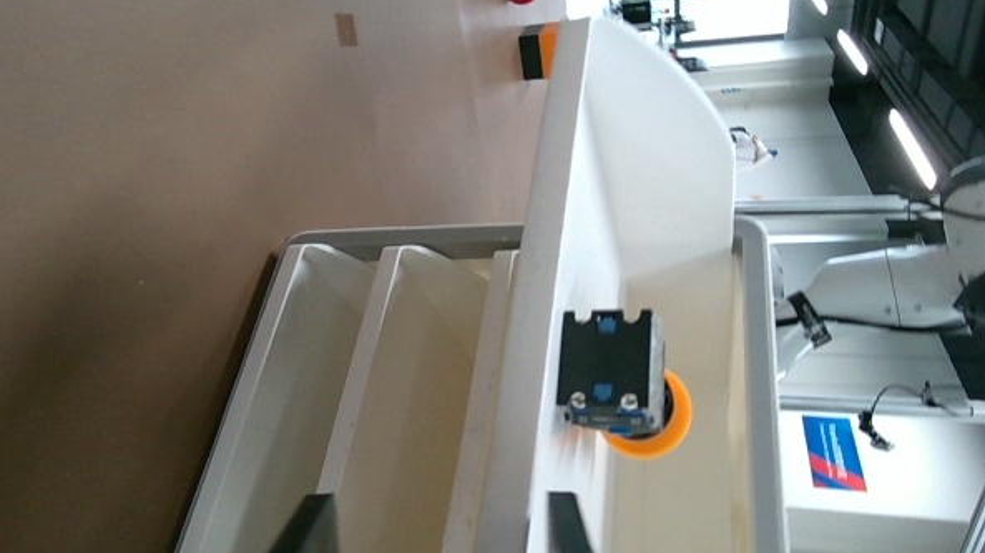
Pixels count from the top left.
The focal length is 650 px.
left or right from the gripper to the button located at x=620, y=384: Right.
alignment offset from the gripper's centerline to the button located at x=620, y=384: 2.1 in right, 1.0 in up.
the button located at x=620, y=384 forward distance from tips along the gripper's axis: 1.7 in.
